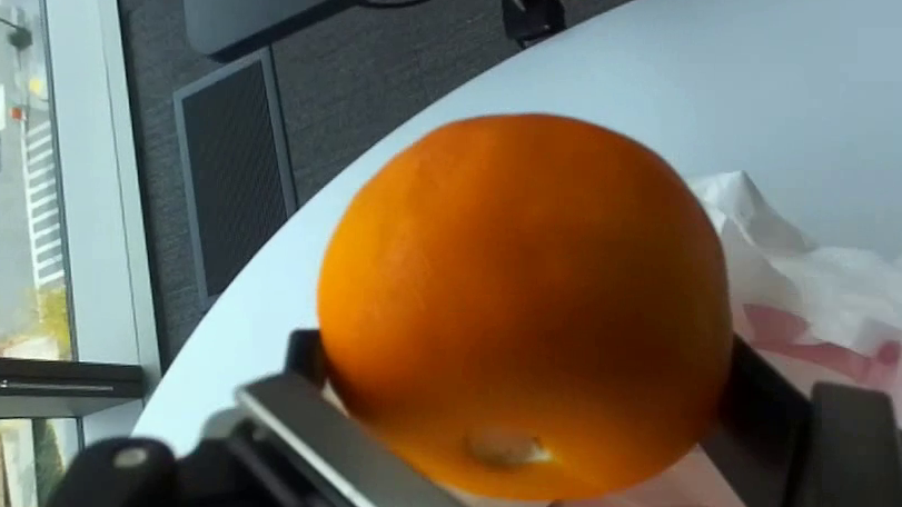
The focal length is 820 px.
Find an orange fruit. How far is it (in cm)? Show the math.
Location: (524, 301)
Edge pixels: (318, 306), (727, 306)
Size in the image = 727 - 318 = 409 px
Real size ≈ 6.7 cm
Distance from the camera = focal length * real size / size in the image = 820 * 6.7 / 409 = 13.4 cm
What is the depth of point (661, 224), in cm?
12.7
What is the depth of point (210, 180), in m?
1.613
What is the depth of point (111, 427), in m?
1.621
